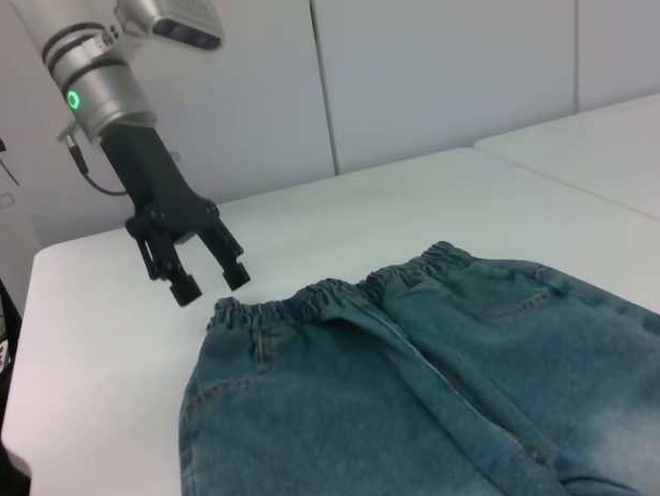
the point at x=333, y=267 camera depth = 0.65 m
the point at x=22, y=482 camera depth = 0.45 m
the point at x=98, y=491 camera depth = 0.41 m
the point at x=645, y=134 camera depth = 0.87 m
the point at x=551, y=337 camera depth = 0.48 m
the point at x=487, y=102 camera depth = 0.95 m
